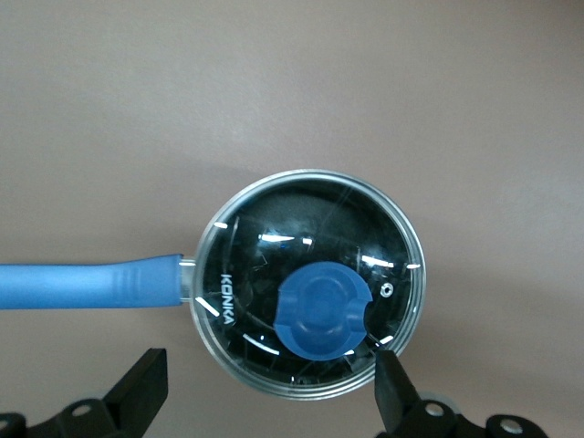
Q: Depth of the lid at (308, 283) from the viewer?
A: About 0.216 metres
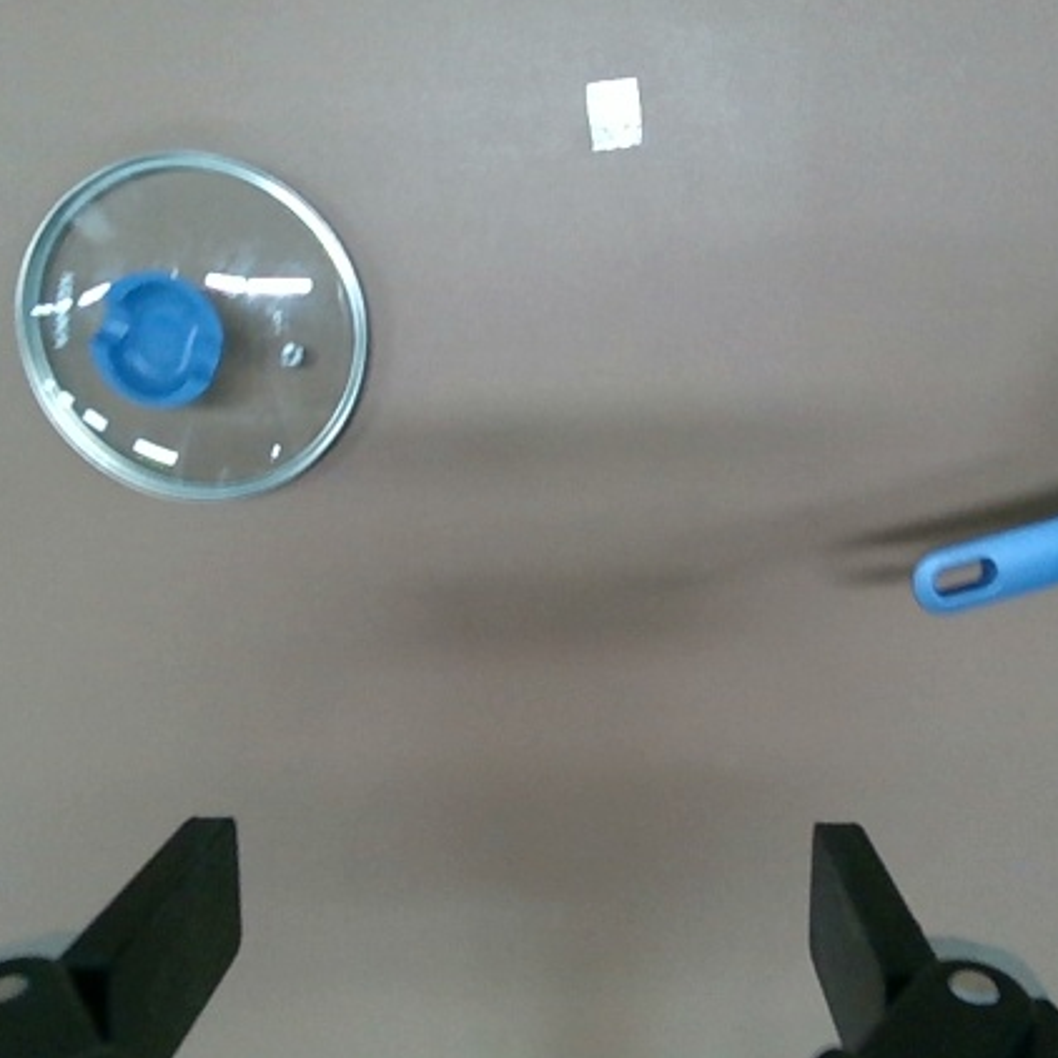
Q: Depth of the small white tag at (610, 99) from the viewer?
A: About 0.463 metres
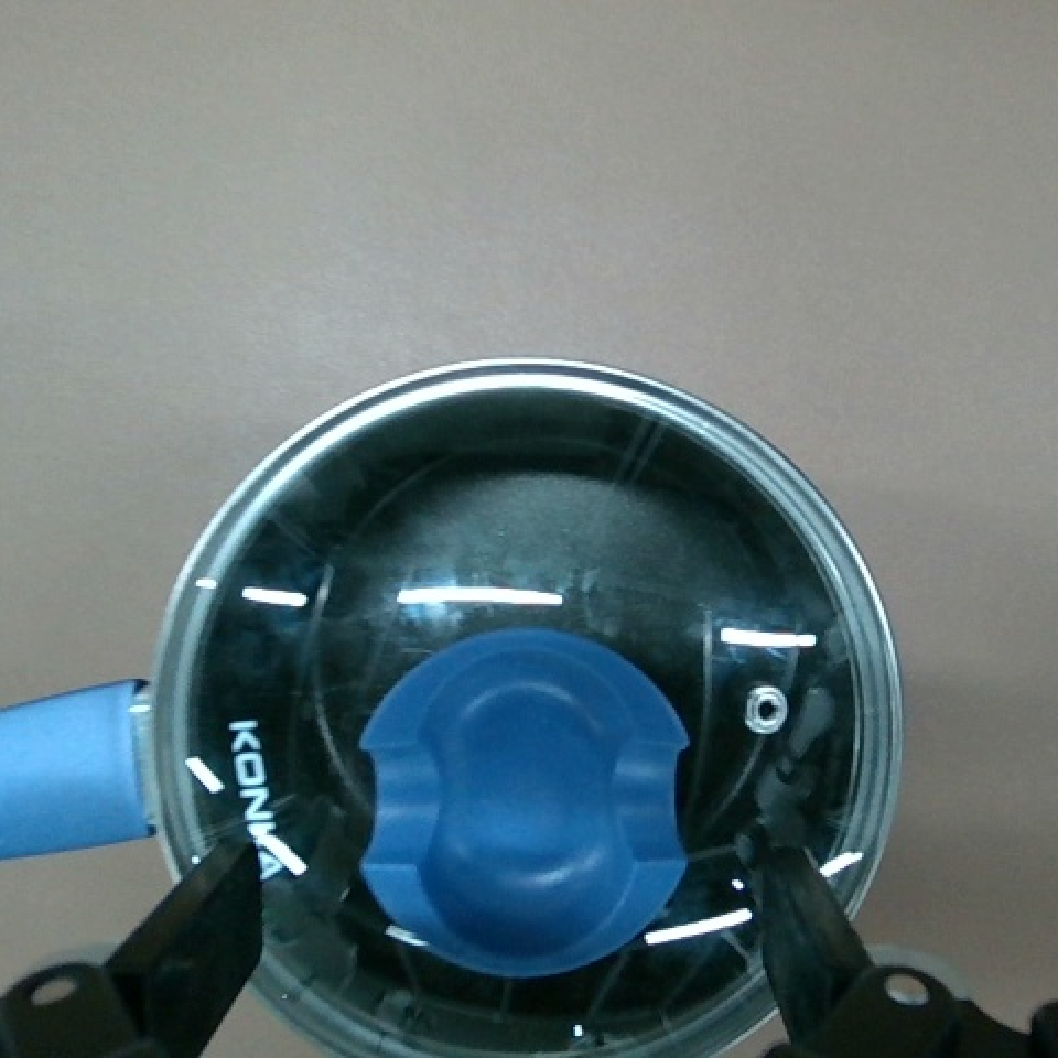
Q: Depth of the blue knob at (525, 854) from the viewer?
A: About 0.153 metres
